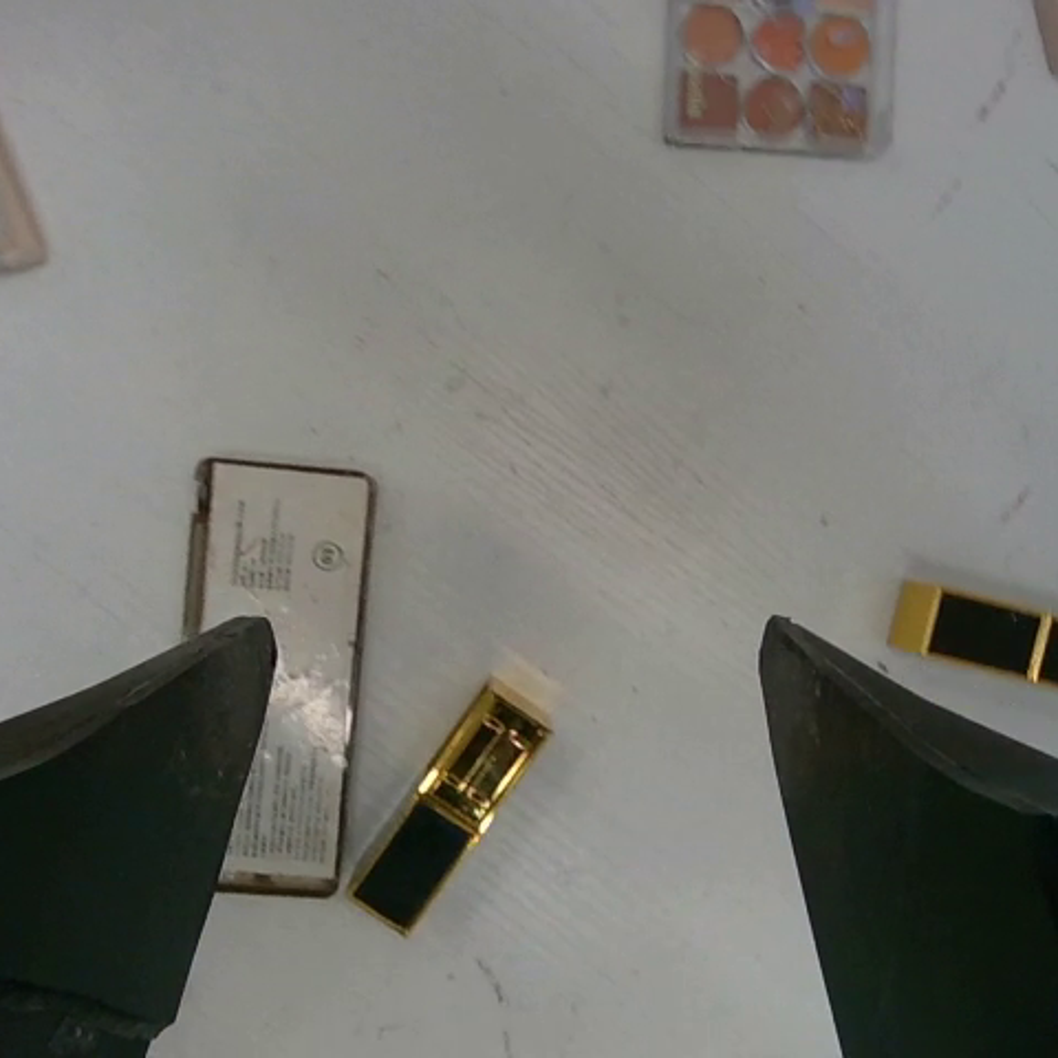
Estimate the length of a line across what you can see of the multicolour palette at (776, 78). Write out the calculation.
True span ≈ 7.1 cm
Endpoints: (668, 78), (891, 78)
Span in the image = 891 - 668 = 223 px
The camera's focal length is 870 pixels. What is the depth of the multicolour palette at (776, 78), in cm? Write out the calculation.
Depth = focal length · true span / span in the image = 870 · 7.1 / 223 = 27.7 cm
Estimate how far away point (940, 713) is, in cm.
10.1
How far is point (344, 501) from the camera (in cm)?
26.1
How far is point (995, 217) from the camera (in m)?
0.275
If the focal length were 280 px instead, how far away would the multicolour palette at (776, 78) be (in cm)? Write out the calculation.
Depth = focal length · true span / span in the image = 280 · 7.1 / 223 = 8.9 cm
